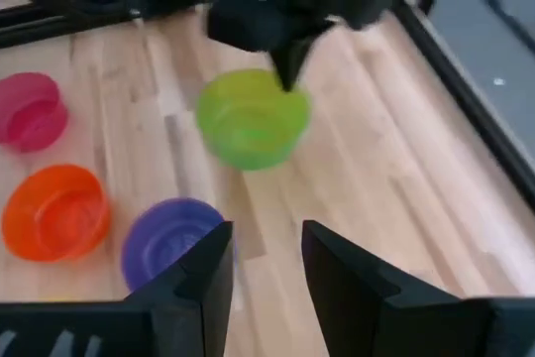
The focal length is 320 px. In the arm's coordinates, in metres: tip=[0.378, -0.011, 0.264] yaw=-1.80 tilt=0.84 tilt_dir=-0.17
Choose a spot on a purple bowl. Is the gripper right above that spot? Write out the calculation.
Purple bowl: pixel (167, 229)
Where the gripper would land: (266, 313)
Gap right in the image ≈ -0.113 m
Gap up in the image ≈ 0.090 m
Image right, in the arm's axes = (cos(yaw), sin(yaw)) = (cos(-1.80), sin(-1.80)) = (-0.227, -0.974)
Image up, in the arm's axes = (-sin(yaw), cos(yaw)) = (0.974, -0.227)
Move = gap right × image right + gap up × image up = -0.113 × (-0.227, -0.974) + 0.090 × (0.974, -0.227) = (0.113, 0.090) m
New position = tip + move = (0.378, -0.011) + (0.113, 0.090) = (0.491, 0.079) m
Length of the move = √(0.113² + 0.090²) = 0.144 m
Lined up (within 0.02 m)? 0.144 ≥ 0.02, so no
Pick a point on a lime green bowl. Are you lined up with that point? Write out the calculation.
Lime green bowl: pixel (253, 117)
Where the gripper would land: (266, 313)
Gap right in the image ≈ -0.010 m
Gap up in the image ≈ 0.199 m
Image right, in the arm's axes = (cos(yaw), sin(yaw)) = (cos(-1.80), sin(-1.80)) = (-0.227, -0.974)
Image up, in the arm's axes = (-sin(yaw), cos(yaw)) = (0.974, -0.227)
Move = gap right × image right + gap up × image up = -0.010 × (-0.227, -0.974) + 0.199 × (0.974, -0.227) = (0.196, -0.035) m
New position = tip + move = (0.378, -0.011) + (0.196, -0.035) = (0.574, -0.046) m
Length of the move = √(0.196² + (-0.035)²) = 0.199 m
Lined up (within 0.02 m)? 0.199 ≥ 0.02, so no
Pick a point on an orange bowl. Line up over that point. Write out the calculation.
Orange bowl: pixel (54, 218)
Where the gripper would land: (266, 313)
Gap right in the image ≈ -0.266 m
Gap up in the image ≈ 0.109 m
Image right, in the arm's axes = (cos(yaw), sin(yaw)) = (cos(-1.80), sin(-1.80)) = (-0.227, -0.974)
Image up, in the arm's axes = (-sin(yaw), cos(yaw)) = (0.974, -0.227)
Move = gap right × image right + gap up × image up = -0.266 × (-0.227, -0.974) + 0.109 × (0.974, -0.227) = (0.167, 0.234) m
New position = tip + move = (0.378, -0.011) + (0.167, 0.234) = (0.545, 0.223) m
Length of the move = √(0.167² + 0.234²) = 0.287 m
Already lined up (within 0.02 m)? 0.287 ≥ 0.02, so no
